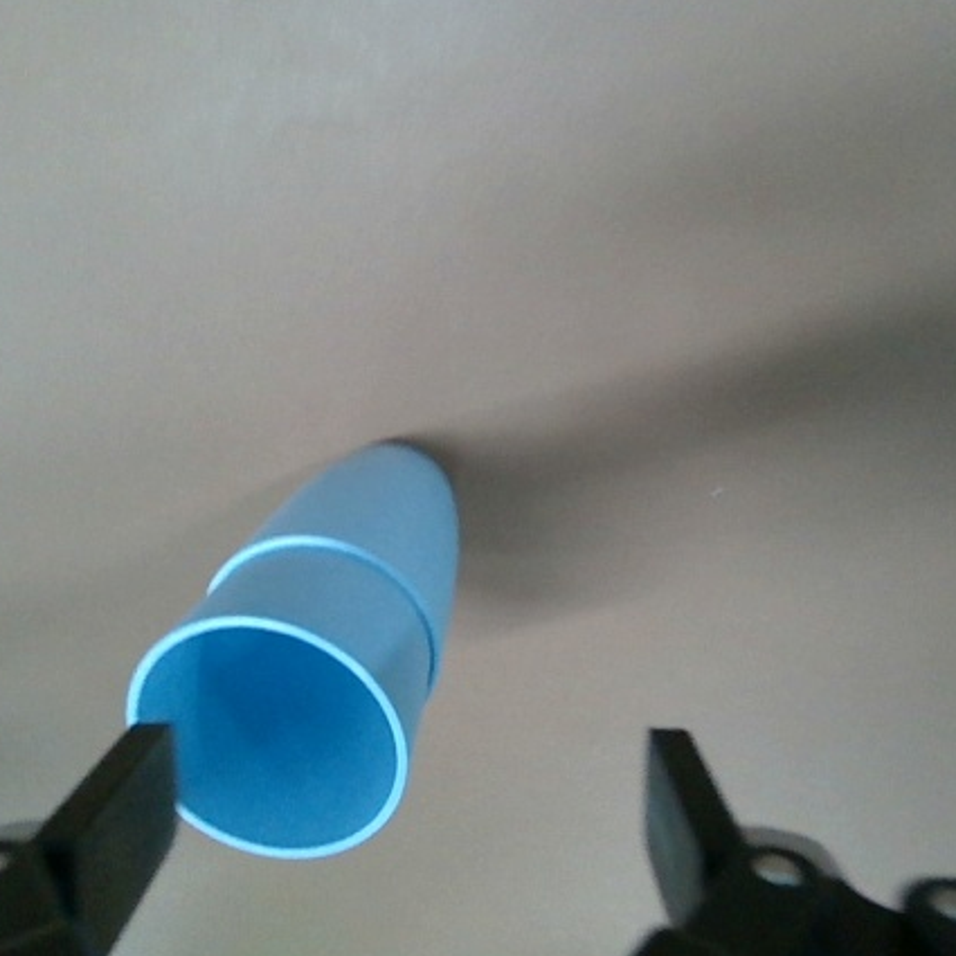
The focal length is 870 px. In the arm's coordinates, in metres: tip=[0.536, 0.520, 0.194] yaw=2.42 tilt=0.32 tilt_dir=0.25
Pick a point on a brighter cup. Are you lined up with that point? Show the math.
Brighter cup: pixel (352, 655)
Spot straight below the gripper: (534, 407)
Gap right in the picture: about -0.027 m
Gap up in the picture: about -0.010 m
Picture right, in the arm's axes = (cos(yaw), sin(yaw)) = (cos(2.42), sin(2.42)) = (-0.751, 0.661)
Picture up, in the arm's axes = (-sin(yaw), cos(yaw)) = (-0.661, -0.751)
Move = gap right * picture right + gap up * picture up = -0.027 * (-0.751, 0.661) + (-0.010) * (-0.661, -0.751) = (0.027, -0.010) m
Goal = tip + move = (0.536, 0.520) + (0.027, -0.010) = (0.563, 0.510) m
Distance to move = sqrt(0.027^2 + (-0.010)^2) = 0.029 m
Lined up (within 0.02 m)? 0.029 >= 0.02, so no
